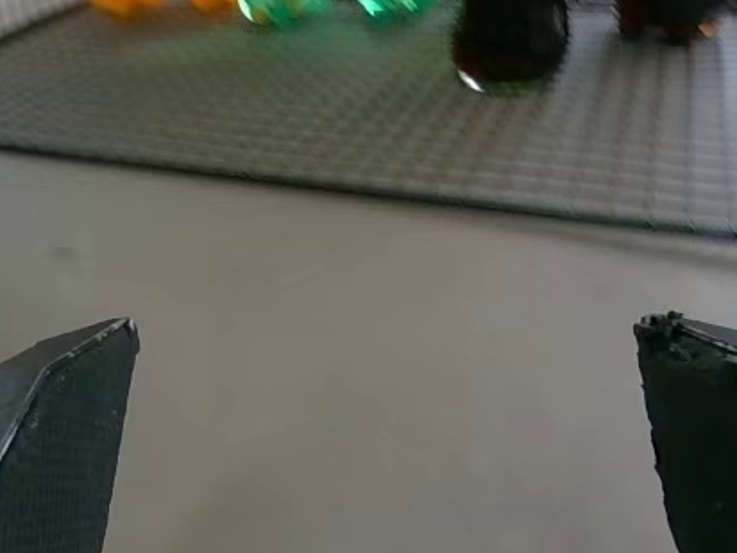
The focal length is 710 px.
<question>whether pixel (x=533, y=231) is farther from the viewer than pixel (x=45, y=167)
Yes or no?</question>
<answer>No.</answer>
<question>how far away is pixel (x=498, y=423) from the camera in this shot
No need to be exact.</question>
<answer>17 centimetres.</answer>
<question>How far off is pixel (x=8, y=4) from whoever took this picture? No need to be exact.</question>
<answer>48 centimetres.</answer>
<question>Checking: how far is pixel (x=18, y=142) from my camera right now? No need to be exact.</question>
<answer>31 centimetres.</answer>
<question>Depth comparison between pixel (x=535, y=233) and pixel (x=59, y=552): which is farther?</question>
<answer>Pixel (x=535, y=233).</answer>
